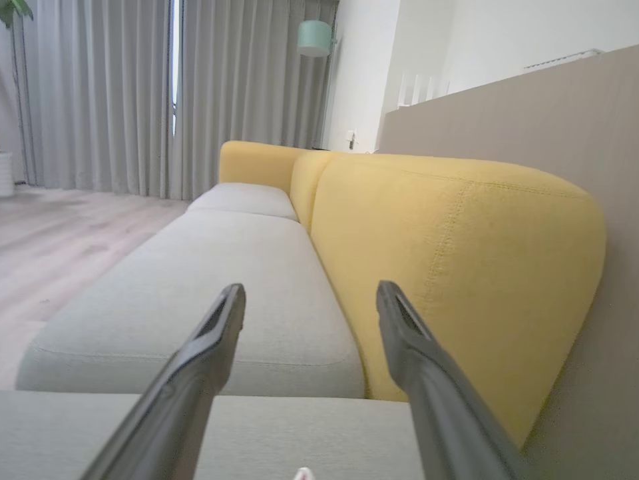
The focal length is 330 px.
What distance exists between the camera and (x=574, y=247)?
46.7 cm

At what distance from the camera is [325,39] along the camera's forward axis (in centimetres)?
281.9

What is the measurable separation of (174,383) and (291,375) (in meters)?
0.475

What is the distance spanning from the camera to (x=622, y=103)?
0.536 meters

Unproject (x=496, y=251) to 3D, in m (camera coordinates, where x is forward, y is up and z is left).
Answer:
(0.453, -0.015, -0.241)

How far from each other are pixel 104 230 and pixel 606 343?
245.2cm

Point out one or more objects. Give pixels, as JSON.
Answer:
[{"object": "small pale scrap", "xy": [302, 473]}]

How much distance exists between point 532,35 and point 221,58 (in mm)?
2870

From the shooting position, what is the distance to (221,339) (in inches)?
3.25

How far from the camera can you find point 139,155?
329.0 centimetres

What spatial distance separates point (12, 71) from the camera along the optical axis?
2.904 meters

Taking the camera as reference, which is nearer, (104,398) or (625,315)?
(104,398)

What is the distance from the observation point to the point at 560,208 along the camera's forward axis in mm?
465

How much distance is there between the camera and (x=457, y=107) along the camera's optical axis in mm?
1036

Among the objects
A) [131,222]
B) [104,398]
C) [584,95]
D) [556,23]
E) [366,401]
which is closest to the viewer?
[104,398]

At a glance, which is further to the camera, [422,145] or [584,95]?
[422,145]

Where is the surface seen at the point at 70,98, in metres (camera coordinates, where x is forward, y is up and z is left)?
(3.081, 1.357, 2.376)

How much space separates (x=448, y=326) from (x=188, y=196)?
11.206 ft
